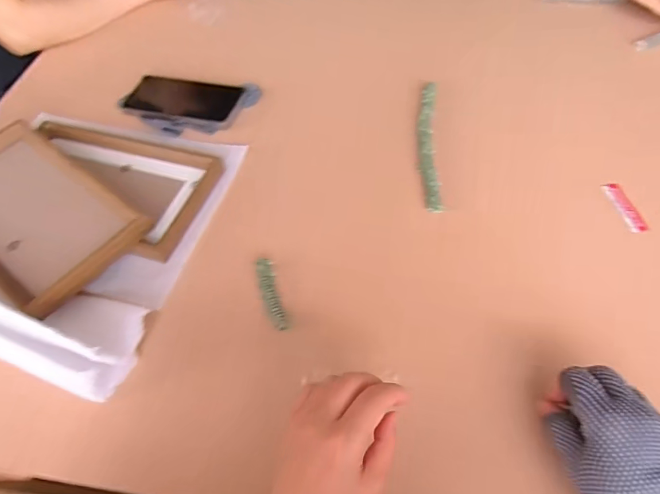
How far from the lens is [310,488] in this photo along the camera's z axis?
287 mm

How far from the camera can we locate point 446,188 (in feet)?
1.74

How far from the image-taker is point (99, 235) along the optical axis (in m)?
0.53

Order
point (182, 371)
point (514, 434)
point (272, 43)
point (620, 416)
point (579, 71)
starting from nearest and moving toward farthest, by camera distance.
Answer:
point (620, 416) < point (514, 434) < point (182, 371) < point (579, 71) < point (272, 43)

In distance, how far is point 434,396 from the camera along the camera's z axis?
0.39 meters

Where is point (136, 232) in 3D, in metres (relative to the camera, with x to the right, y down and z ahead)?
(-0.205, -0.013, 0.500)

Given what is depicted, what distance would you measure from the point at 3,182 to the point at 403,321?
48.6 cm

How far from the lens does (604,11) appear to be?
0.68 meters

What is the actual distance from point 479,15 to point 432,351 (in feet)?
1.90

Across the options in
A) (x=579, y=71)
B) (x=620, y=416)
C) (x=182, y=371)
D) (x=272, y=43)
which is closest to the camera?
(x=620, y=416)

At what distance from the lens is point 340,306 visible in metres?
0.45

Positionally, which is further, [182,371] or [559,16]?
[559,16]

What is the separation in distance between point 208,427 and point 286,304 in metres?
0.13

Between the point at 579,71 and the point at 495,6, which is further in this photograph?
the point at 495,6

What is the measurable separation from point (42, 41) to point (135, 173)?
0.34 m

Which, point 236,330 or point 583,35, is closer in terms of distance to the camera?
point 236,330

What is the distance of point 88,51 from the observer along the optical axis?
75.1 centimetres

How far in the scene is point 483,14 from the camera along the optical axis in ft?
2.40

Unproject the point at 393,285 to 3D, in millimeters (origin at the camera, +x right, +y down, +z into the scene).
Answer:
(66, 41, 464)

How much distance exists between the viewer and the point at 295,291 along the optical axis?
1.527 ft

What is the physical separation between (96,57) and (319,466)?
0.72 metres

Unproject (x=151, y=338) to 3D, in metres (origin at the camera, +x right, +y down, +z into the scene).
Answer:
(-0.170, 0.089, 0.442)

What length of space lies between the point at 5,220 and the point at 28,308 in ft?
0.46
